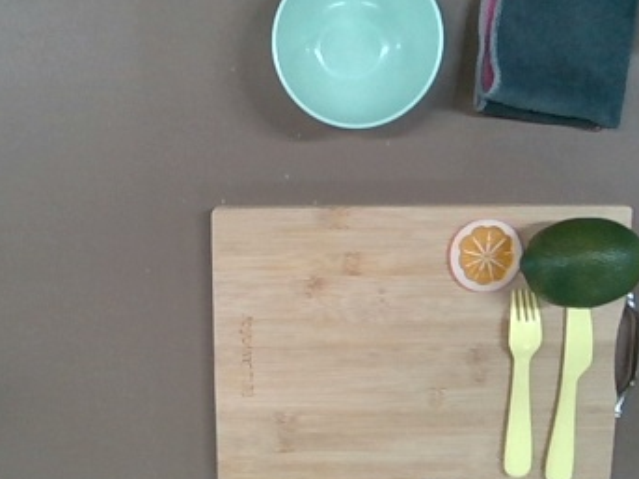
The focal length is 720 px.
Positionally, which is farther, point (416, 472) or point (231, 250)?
point (416, 472)

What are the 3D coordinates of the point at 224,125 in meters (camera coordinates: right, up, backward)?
(-0.075, 0.089, -0.563)

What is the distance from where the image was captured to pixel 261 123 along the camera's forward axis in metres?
0.56

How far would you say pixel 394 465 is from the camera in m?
0.60

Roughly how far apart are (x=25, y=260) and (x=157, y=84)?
17.9 centimetres

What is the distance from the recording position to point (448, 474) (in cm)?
60.8

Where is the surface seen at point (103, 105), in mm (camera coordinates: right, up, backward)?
(-170, 106, -554)

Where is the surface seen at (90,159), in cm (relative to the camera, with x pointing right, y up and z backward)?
(-18.2, 6.4, -56.1)

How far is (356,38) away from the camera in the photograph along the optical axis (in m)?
0.55

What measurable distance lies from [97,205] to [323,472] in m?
0.29

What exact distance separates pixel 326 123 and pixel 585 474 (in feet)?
1.18

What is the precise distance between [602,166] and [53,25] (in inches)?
17.50

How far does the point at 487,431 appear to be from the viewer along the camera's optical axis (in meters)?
0.60

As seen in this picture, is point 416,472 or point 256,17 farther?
point 416,472

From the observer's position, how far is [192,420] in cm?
60.1

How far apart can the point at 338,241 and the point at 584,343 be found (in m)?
0.21

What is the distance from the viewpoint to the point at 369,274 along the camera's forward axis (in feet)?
1.88

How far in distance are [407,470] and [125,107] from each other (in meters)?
0.37

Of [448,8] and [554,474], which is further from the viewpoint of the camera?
[554,474]

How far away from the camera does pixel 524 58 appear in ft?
1.78

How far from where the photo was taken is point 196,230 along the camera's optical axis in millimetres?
575
